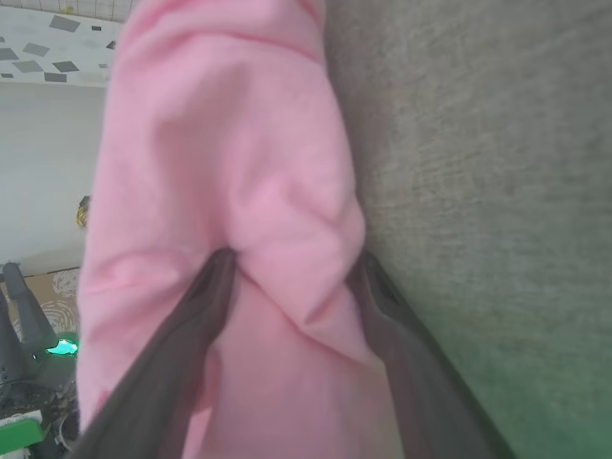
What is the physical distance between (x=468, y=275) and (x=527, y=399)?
29 mm

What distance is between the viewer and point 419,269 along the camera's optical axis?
88mm

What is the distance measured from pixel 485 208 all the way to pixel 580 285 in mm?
21

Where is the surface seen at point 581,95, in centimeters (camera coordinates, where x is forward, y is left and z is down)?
(5.2, -4.4, -2.1)

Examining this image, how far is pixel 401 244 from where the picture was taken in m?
0.09

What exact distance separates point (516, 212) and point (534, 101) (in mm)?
20

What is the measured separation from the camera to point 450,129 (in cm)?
7.2

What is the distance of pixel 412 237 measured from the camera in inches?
3.42

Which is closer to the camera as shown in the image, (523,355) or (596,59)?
(596,59)

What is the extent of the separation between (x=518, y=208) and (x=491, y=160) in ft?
0.04

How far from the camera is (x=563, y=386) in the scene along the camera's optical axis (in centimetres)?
6.5

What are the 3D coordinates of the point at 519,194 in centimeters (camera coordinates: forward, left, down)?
(6.3, -4.0, -0.7)

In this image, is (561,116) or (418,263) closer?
(561,116)

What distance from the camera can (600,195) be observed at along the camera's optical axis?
2.11 inches

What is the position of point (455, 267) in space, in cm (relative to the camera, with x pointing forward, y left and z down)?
(7.9, -3.6, 0.9)

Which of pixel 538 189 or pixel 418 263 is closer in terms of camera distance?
pixel 538 189

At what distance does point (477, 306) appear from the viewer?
7.6 cm

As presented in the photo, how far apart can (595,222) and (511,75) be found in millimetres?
29

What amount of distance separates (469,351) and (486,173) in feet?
0.14

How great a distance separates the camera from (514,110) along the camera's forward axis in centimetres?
6.0

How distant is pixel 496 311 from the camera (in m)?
0.07
